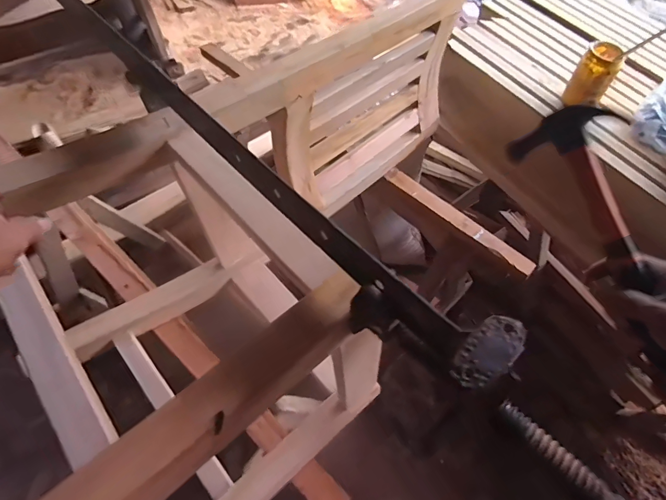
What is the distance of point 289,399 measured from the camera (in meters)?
0.86

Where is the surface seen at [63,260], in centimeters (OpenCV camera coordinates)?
(-81.2, 3.1, 129.9)

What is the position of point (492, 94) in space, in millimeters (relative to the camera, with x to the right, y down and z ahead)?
(466, -452, 1116)

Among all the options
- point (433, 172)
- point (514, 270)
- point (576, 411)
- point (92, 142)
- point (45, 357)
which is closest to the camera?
point (45, 357)

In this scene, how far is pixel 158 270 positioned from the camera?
152.7cm

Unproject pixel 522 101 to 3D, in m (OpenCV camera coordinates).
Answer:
(0.517, -0.406, 1.040)

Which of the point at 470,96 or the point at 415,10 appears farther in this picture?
the point at 470,96

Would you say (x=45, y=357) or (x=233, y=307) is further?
(x=233, y=307)

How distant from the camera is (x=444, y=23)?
0.86 meters

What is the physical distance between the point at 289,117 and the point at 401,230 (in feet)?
3.85

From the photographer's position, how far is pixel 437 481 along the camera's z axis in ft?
4.54

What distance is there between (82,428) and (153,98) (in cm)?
41.6

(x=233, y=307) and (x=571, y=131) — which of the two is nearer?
(x=571, y=131)

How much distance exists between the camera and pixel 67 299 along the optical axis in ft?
4.47

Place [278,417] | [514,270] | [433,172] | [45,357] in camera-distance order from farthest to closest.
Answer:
[433,172]
[514,270]
[278,417]
[45,357]

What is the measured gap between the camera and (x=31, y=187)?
49.2 centimetres

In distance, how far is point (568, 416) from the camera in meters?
1.40

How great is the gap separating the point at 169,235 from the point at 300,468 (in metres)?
1.15

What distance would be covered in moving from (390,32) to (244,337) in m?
0.74

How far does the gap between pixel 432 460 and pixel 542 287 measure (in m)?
0.74

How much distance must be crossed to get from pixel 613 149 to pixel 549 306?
2.216ft

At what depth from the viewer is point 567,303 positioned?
1.36 m

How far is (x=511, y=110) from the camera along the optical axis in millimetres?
1095
